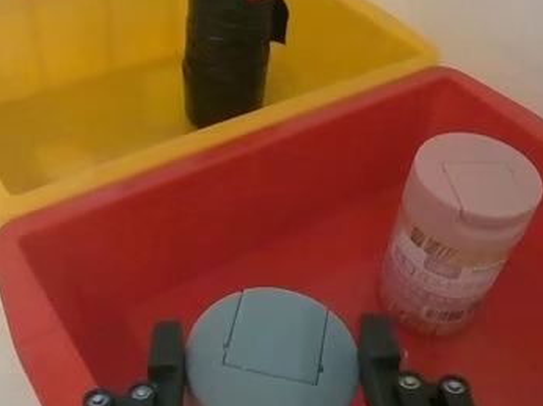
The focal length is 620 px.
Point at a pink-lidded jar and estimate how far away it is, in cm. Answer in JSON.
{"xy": [473, 193], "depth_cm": 22.5}
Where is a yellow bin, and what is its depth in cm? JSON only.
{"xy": [44, 83], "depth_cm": 38.9}
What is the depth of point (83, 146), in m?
0.361
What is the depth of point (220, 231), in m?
0.283
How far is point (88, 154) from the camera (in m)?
0.355
